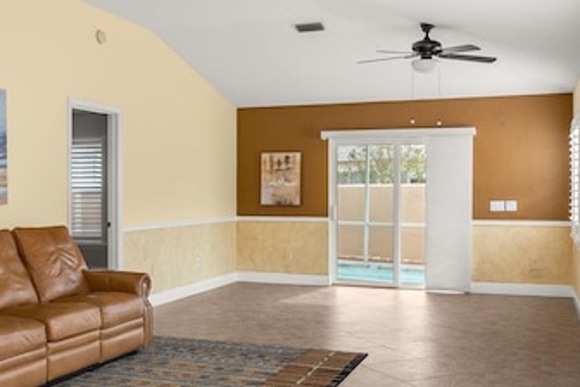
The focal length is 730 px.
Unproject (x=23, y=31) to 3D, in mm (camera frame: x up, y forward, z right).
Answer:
(1325, 5887, -2190)

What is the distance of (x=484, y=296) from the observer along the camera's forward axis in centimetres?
895

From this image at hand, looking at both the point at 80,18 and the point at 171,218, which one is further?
the point at 171,218

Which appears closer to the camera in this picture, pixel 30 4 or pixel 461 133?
pixel 30 4

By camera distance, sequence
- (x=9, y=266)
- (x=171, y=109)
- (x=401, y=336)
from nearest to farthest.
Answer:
(x=9, y=266) < (x=401, y=336) < (x=171, y=109)

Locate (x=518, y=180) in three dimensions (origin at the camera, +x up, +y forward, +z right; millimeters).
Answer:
(162, 9075, 2816)

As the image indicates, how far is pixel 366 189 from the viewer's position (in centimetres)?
963

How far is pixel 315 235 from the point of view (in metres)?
9.84

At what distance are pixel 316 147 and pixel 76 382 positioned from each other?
224 inches

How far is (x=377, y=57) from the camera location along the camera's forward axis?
26.8ft

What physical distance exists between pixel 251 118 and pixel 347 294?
2.84m

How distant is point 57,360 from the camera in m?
4.63

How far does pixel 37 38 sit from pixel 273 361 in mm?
3305

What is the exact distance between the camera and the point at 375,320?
7291mm

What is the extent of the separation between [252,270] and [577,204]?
14.4 feet

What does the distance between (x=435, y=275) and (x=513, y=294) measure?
95cm

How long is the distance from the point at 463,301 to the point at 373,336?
2.39 metres

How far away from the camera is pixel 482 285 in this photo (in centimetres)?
921

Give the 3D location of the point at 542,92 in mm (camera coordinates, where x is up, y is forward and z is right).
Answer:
(1225, 8906, 3057)

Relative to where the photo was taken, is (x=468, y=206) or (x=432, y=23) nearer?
(x=432, y=23)

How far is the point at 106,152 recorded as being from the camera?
7316 millimetres

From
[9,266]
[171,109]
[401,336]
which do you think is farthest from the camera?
[171,109]

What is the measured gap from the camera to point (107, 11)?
6.93 metres
